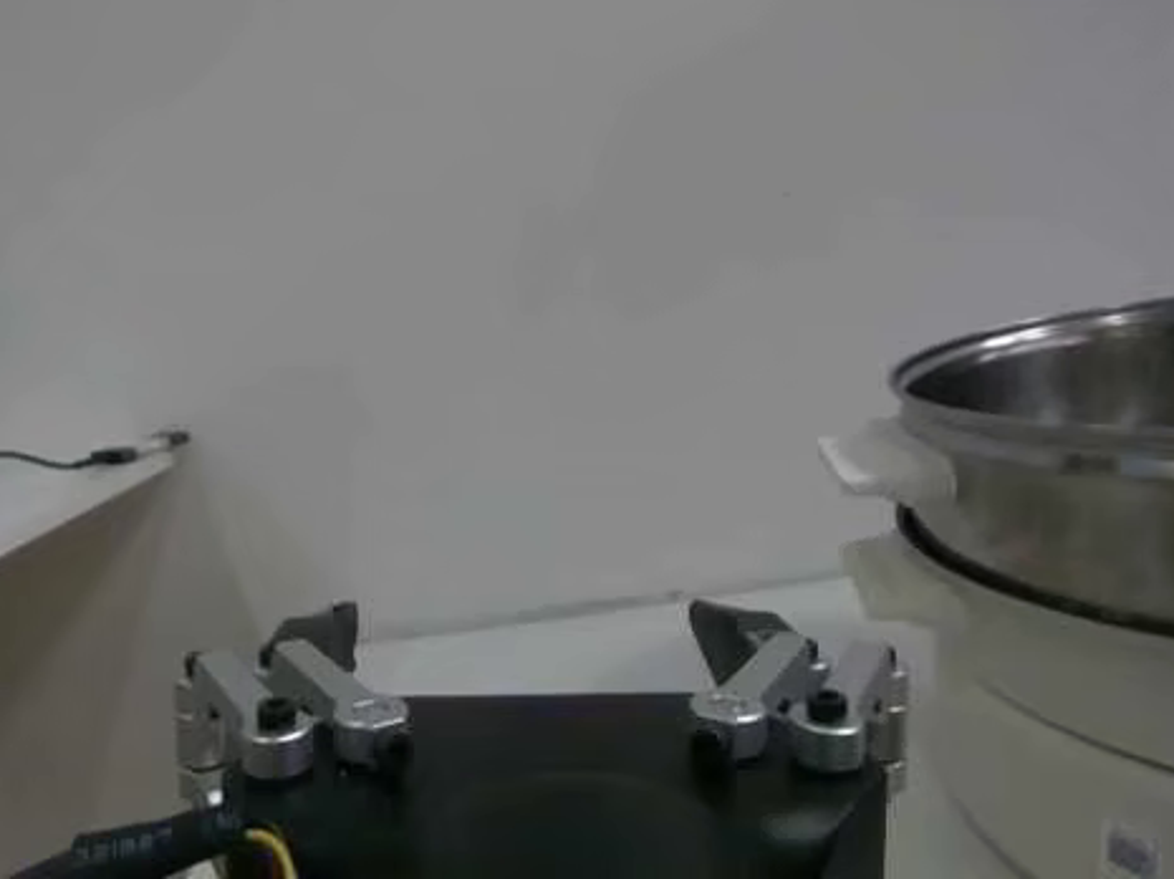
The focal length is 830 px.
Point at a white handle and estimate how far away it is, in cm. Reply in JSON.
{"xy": [882, 460], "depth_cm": 36.5}
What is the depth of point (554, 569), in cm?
72.6
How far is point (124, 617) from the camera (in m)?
0.767
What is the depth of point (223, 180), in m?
0.684
